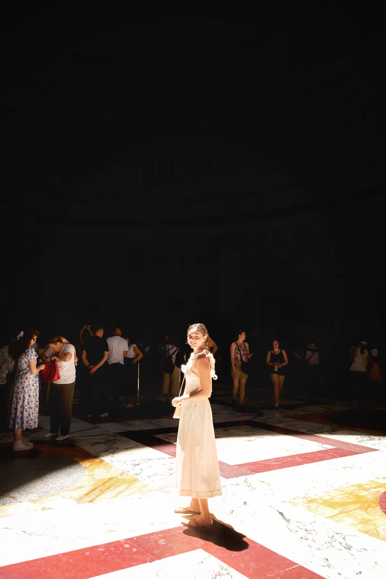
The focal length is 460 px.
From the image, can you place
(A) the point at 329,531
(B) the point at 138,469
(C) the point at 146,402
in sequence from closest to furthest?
1. (A) the point at 329,531
2. (B) the point at 138,469
3. (C) the point at 146,402

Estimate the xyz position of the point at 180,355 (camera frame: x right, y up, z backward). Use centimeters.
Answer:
(-26, -140, -978)

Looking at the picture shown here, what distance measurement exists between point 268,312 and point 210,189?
590 cm

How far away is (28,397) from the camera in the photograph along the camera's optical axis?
6.78m

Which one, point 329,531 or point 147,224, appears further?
point 147,224

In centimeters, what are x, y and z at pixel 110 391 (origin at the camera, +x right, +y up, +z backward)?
(-192, -238, -1080)

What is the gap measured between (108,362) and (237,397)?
358 cm

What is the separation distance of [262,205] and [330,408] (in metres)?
10.0

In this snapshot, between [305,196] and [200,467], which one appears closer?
[200,467]

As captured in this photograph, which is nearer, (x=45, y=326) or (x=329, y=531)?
(x=329, y=531)

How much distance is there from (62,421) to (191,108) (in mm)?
16780

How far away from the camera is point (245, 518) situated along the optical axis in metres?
4.36

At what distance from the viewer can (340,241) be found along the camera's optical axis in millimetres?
18062

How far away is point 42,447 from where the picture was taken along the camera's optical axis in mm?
6914

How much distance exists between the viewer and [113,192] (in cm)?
2089

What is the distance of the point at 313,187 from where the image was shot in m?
17.6

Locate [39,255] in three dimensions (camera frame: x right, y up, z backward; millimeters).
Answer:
(-6483, 1417, -19516)

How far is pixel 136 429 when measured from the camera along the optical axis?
8406 mm

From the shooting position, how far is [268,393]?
13695 mm

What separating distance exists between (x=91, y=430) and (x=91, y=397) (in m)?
1.40

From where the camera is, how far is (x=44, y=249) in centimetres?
1984

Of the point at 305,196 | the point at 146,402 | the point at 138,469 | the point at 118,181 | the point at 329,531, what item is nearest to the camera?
the point at 329,531

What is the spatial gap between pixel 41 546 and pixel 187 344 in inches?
233
